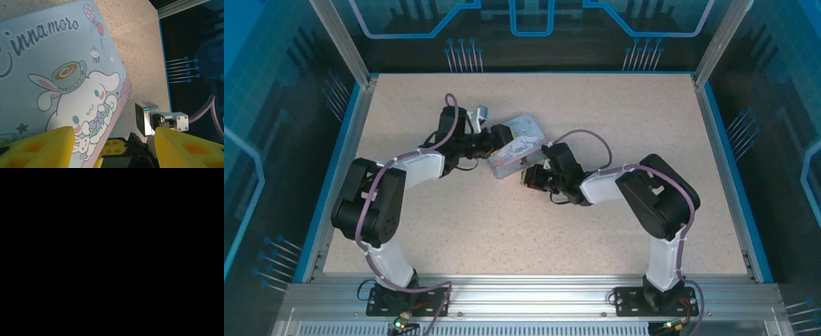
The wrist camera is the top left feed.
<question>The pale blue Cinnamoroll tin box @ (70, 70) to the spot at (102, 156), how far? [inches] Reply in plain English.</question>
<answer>Taking depth into account, the pale blue Cinnamoroll tin box @ (70, 70) and the spot at (102, 156) are 4.6 inches apart.</answer>
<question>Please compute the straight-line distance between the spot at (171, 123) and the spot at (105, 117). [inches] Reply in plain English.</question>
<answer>The distance from the spot at (171, 123) to the spot at (105, 117) is 3.3 inches.</answer>
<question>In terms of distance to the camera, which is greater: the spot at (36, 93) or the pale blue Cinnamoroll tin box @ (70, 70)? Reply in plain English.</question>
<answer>In terms of distance to the camera, between the spot at (36, 93) and the pale blue Cinnamoroll tin box @ (70, 70) the larger belongs to the pale blue Cinnamoroll tin box @ (70, 70).</answer>
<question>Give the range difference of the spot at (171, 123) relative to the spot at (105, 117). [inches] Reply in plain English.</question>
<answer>Taking the spot at (105, 117) as the reference, the spot at (171, 123) is farther away by 1.0 inches.</answer>
